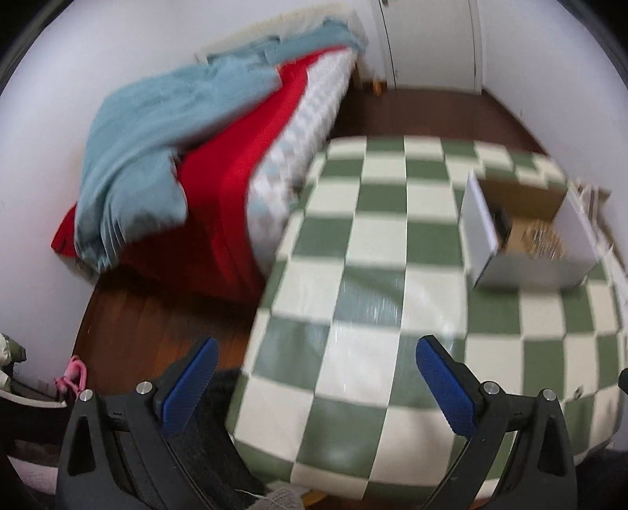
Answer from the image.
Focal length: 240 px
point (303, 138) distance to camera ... 50.2 centimeters
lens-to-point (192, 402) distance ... 7.8 centimeters
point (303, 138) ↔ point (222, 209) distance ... 26.3 centimeters
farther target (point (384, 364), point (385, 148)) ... point (385, 148)
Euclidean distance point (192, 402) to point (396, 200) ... 33.8 centimeters
